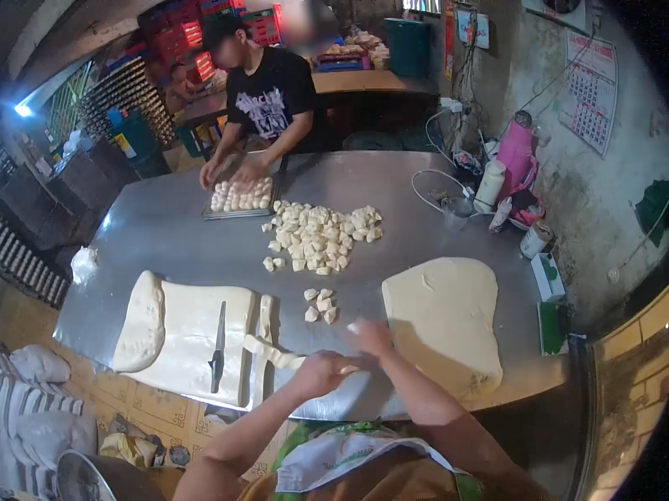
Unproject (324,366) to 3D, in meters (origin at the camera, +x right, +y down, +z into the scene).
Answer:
(-0.014, 0.206, 0.427)

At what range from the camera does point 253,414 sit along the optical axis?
0.377m

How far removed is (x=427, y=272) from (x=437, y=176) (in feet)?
1.936

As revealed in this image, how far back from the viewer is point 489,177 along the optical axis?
33.49 inches

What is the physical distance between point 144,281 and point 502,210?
1.404 m

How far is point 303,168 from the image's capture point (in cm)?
132.9

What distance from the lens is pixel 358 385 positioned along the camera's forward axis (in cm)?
62.5

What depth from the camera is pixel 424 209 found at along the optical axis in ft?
3.517

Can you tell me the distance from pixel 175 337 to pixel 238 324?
9.52 inches

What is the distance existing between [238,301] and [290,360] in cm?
26.4

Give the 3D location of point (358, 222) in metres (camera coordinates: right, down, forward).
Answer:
(0.085, -0.099, 0.912)

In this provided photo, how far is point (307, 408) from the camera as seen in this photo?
0.611 meters

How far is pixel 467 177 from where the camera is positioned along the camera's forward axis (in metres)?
1.104

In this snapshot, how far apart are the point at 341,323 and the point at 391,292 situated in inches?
7.06

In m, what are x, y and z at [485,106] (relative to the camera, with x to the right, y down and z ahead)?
(0.792, -0.720, 0.983)

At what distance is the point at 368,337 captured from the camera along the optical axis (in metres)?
0.569

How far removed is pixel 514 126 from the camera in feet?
2.817
